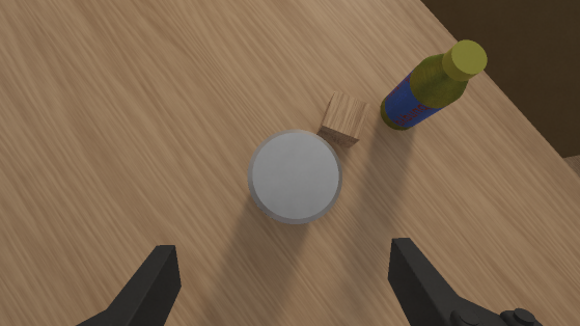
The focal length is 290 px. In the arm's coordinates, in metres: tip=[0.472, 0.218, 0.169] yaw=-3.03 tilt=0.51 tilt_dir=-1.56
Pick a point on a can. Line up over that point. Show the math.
Can: pixel (295, 177)
Going straight down, the gripper lands at: (274, 232)
Error right in the picture ≈ 0.014 m
Error up in the picture ≈ 0.047 m
Picture right, in the arm's axes = (cos(yaw), sin(yaw)) = (cos(-3.03), sin(-3.03)) = (-0.994, -0.111)
Picture up, in the arm's axes = (-sin(yaw), cos(yaw)) = (0.111, -0.994)
Move = error right × picture right + error up × picture up = 0.014 × (-0.994, -0.111) + 0.047 × (0.111, -0.994) = (-0.009, -0.048) m
New position = tip + move = (0.472, 0.218) + (-0.009, -0.048) = (0.463, 0.170) m
Length of the move = √((-0.009)² + (-0.048)²) = 0.049 m
Lined up before moving (within 0.02 m)? 0.049 ≥ 0.02, so no
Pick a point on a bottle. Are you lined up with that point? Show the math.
Bottle: pixel (433, 85)
Going straight down, the gripper lands at: (274, 232)
Error right in the picture ≈ 0.140 m
Error up in the picture ≈ 0.126 m
Picture right, in the arm's axes = (cos(yaw), sin(yaw)) = (cos(-3.03), sin(-3.03)) = (-0.994, -0.111)
Picture up, in the arm's axes = (-sin(yaw), cos(yaw)) = (0.111, -0.994)
Move = error right × picture right + error up × picture up = 0.140 × (-0.994, -0.111) + 0.126 × (0.111, -0.994) = (-0.125, -0.141) m
New position = tip + move = (0.472, 0.218) + (-0.125, -0.141) = (0.347, 0.077) m
Length of the move = √((-0.125)² + (-0.141)²) = 0.188 m
Lined up (within 0.02 m)? 0.188 ≥ 0.02, so no
